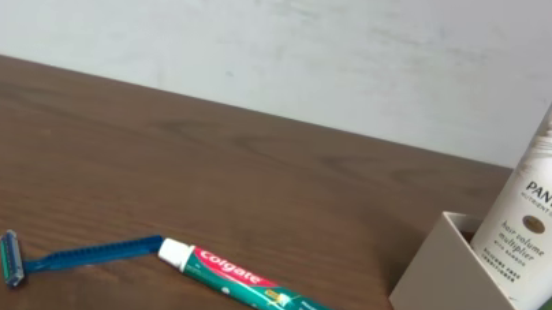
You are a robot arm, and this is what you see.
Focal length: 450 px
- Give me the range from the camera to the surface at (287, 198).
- 45.9 centimetres
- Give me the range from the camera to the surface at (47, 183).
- 36.7 centimetres
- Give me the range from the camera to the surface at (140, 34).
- 56.5 centimetres
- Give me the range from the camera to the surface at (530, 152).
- 27.7 centimetres
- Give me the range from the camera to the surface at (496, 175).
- 67.0 centimetres
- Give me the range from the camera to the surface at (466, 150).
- 68.9 centimetres
